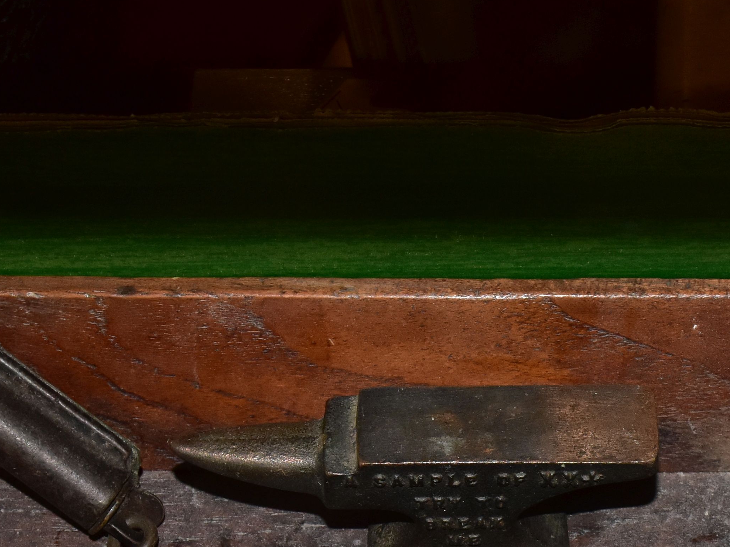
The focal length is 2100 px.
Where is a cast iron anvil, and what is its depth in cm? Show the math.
Location: (446, 461)
Edges: (171, 448), (654, 452)
Apparent span = √((654 - 171)² + (452 - 448)²) = 483 px
Real span ≈ 9.9 cm
Distance = focal length × real span / apparent span = 2100 × 9.9 / 483 = 43.0 cm
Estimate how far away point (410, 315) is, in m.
0.467
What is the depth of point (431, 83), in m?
0.517
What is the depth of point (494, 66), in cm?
52.3
